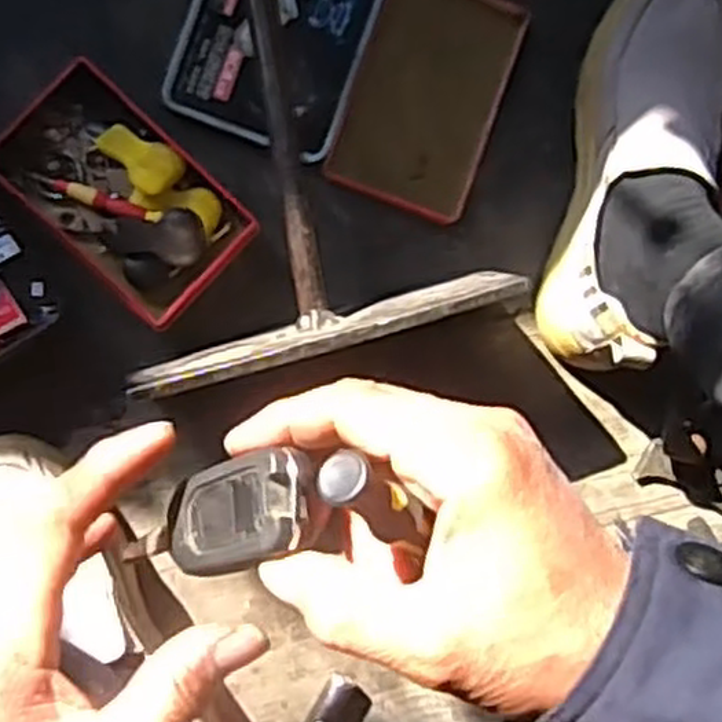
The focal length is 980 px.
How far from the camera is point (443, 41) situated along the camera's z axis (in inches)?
26.51

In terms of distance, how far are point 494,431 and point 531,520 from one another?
0.028 meters

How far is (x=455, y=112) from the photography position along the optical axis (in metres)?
0.678

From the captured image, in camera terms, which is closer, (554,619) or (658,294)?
(554,619)

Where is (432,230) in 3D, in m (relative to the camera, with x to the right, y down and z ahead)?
(0.049, -0.091, 0.684)

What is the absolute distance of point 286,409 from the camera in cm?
31.1

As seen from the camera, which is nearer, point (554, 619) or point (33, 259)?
point (554, 619)

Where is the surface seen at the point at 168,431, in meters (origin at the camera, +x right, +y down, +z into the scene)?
(-0.065, 0.024, 0.328)

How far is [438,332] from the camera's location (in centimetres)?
68.6

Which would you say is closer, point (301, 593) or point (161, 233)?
point (301, 593)

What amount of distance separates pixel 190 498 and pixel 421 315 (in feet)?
0.904

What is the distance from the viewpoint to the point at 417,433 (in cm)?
28.9

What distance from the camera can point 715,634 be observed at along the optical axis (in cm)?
28.7

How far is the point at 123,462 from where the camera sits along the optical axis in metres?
0.317

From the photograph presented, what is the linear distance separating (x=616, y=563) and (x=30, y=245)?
437 millimetres

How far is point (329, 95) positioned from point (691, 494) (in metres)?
0.380

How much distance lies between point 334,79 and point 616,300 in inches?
9.30

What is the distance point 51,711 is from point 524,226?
494 mm

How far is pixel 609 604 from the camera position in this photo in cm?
28.2

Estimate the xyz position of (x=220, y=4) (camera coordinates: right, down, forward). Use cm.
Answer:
(-9.3, -23.5, 64.0)

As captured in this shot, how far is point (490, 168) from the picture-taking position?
68.4 cm
